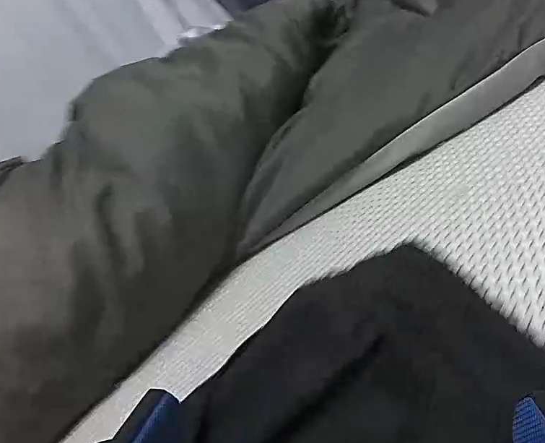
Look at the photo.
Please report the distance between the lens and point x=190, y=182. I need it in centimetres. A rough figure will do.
45

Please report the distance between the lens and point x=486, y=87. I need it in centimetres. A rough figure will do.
37

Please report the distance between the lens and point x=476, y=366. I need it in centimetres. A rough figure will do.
18

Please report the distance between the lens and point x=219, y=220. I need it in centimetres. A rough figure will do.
47

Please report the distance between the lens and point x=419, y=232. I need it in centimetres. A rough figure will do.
32

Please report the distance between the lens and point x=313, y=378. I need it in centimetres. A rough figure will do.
23

